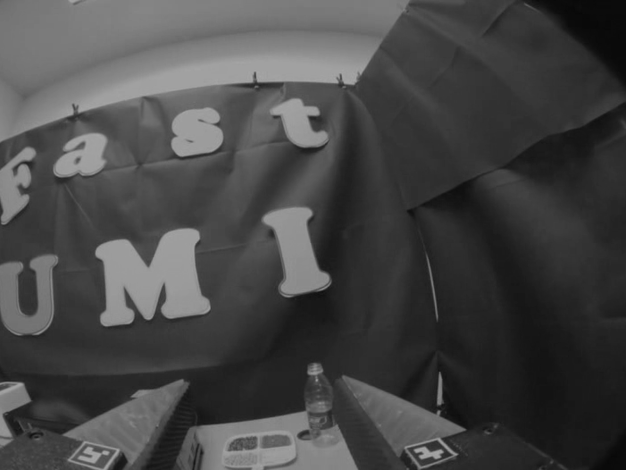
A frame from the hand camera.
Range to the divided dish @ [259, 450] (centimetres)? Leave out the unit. 44.0
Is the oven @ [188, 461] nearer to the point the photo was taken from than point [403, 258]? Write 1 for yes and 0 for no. 1
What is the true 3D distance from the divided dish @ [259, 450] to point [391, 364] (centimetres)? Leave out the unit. 51.3
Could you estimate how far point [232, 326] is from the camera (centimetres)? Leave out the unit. 74.8
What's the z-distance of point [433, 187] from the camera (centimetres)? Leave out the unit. 82.5
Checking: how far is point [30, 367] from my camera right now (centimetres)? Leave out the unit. 48.8
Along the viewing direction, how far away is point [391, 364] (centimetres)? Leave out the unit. 80.5
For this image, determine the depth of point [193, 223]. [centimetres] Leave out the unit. 83.7
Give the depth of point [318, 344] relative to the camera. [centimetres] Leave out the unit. 79.9
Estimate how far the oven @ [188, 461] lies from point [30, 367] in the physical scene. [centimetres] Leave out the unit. 72.6
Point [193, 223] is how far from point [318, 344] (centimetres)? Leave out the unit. 57.6
